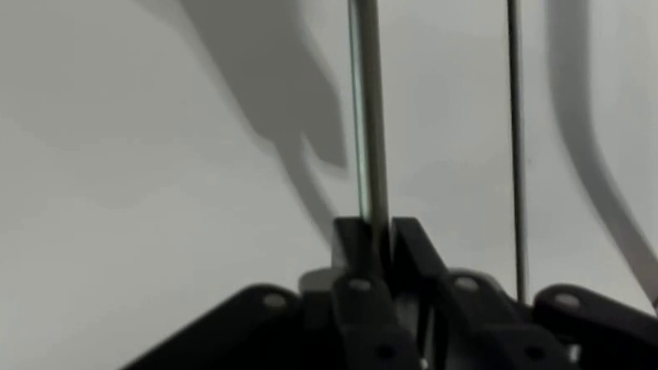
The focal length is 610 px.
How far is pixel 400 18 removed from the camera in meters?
0.194

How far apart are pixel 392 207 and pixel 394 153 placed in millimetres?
18

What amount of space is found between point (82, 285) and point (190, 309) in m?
0.040

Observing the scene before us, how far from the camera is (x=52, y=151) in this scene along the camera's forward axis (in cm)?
20.3

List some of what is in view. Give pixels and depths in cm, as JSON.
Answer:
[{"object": "bar handle", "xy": [367, 100], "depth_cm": 17.5}]

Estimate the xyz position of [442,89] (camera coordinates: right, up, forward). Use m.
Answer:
(0.035, 0.030, 0.197)

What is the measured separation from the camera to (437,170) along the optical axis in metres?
0.200

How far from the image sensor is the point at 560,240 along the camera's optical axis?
0.203 meters

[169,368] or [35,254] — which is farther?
[35,254]

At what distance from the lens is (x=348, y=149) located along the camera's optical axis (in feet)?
0.659

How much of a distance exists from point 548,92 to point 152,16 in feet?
0.420

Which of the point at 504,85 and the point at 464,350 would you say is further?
the point at 504,85

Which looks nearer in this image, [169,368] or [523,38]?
[169,368]

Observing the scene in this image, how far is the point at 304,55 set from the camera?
197 millimetres

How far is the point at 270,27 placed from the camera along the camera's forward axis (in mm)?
196

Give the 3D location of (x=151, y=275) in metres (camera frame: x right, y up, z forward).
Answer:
(-0.062, -0.032, 0.208)

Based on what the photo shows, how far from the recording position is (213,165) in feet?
0.664

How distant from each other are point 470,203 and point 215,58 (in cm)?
9.5
